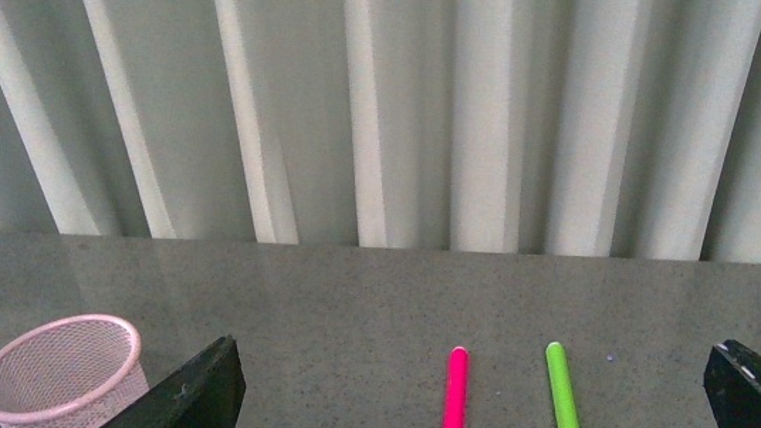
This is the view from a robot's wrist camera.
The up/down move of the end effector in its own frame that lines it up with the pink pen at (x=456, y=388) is 26 cm down.
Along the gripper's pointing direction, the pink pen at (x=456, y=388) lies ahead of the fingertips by 25 cm.
